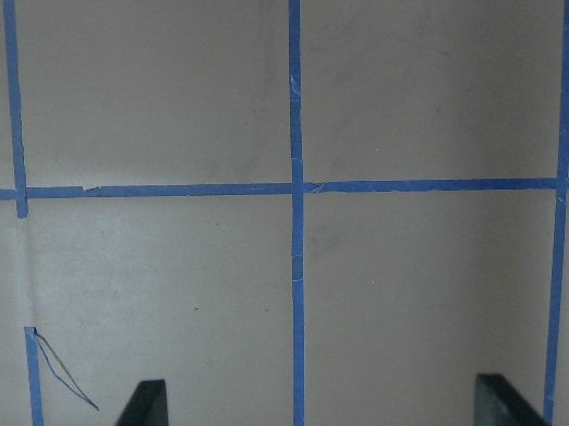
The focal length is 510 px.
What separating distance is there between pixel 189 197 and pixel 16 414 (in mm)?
265

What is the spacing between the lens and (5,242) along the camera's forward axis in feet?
1.49

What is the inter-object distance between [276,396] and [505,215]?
0.882 feet

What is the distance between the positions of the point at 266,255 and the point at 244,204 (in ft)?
0.17

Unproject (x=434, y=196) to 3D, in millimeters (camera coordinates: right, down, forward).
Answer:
(134, -15, 456)

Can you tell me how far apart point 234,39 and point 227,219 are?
0.16 m

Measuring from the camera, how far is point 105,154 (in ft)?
1.46

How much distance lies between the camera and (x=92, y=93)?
437 millimetres

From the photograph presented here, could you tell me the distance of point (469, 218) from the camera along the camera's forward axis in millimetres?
459

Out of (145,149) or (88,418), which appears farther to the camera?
(88,418)

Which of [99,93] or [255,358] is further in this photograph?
[255,358]

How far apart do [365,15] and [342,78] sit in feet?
0.18

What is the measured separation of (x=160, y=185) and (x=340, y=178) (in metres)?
0.16

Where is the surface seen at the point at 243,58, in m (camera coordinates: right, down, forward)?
(-0.035, -0.134, 0.436)

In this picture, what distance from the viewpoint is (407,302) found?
46.9cm

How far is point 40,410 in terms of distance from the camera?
47.7 centimetres

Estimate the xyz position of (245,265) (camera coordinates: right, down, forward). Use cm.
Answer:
(-3.5, 4.8, 46.1)

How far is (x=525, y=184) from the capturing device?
45.5 cm

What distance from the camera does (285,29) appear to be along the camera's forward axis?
433 millimetres

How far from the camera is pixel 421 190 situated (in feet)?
1.49

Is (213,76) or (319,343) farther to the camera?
(319,343)
